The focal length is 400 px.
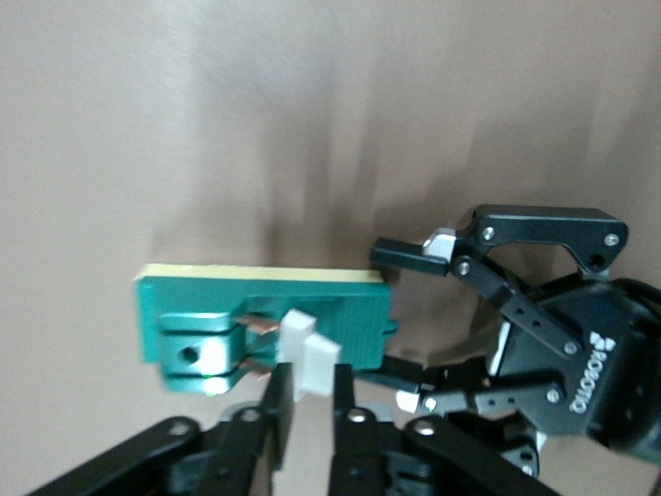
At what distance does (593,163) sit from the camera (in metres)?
0.210

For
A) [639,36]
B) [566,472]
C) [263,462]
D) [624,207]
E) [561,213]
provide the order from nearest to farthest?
[263,462]
[561,213]
[639,36]
[624,207]
[566,472]

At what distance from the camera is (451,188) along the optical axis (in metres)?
0.206

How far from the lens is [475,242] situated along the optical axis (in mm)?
179

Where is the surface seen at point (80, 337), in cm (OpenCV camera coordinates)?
(-13.4, 4.6, 20.9)

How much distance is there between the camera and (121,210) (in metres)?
0.189

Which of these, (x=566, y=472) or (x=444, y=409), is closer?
(x=444, y=409)

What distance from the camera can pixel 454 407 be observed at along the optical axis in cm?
20.2

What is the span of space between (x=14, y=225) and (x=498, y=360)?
23.7 centimetres

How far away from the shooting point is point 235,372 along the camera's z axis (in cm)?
17.8

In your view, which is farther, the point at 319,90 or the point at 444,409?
the point at 444,409

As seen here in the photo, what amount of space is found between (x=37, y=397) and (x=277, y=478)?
0.490ft

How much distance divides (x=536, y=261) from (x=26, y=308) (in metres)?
0.273

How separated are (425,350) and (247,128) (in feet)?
0.523

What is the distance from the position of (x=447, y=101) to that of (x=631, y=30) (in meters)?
0.093

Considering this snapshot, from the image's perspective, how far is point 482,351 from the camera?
0.800 feet

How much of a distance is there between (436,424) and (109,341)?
180 millimetres

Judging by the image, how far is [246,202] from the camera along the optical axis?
19.5 centimetres

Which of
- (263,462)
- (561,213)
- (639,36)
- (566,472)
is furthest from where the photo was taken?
(566,472)

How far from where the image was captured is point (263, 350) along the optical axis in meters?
0.188

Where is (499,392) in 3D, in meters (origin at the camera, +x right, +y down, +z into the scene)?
(0.079, 0.067, 0.188)

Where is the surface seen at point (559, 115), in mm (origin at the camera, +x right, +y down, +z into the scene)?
(113, -67, 198)

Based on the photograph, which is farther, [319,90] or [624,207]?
[624,207]
